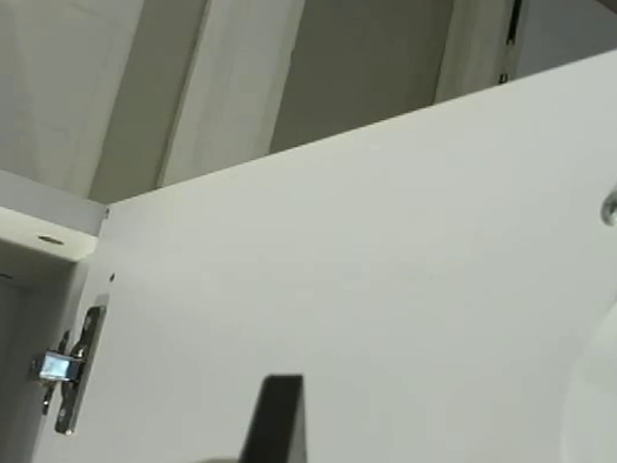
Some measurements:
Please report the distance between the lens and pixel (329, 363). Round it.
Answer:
I'd say 28 centimeters.
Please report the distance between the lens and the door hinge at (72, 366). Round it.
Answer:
I'd say 46 centimeters.
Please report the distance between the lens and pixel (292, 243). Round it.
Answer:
I'd say 32 centimeters.
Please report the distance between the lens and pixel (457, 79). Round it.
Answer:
I'd say 256 centimeters.
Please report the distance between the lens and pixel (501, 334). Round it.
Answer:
I'd say 22 centimeters.
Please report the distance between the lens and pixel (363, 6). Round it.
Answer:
I'd say 256 centimeters.
